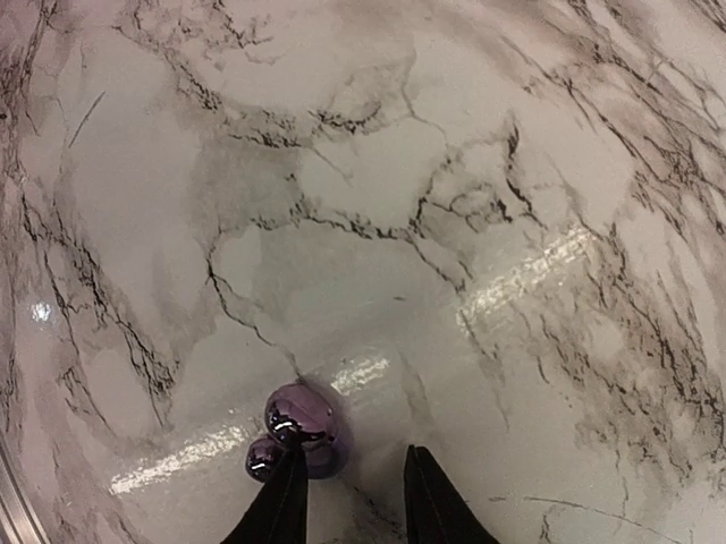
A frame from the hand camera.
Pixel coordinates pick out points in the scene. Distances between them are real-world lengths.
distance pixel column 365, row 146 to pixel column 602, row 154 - 0.071 meters.
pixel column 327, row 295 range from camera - 0.105 meters.
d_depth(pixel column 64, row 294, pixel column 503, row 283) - 0.026 meters.
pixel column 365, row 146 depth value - 0.109 meters.
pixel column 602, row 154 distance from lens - 0.096 meters.
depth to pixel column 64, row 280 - 0.124 meters.
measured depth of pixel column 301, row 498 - 0.087 meters.
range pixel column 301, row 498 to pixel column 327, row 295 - 0.054 meters.
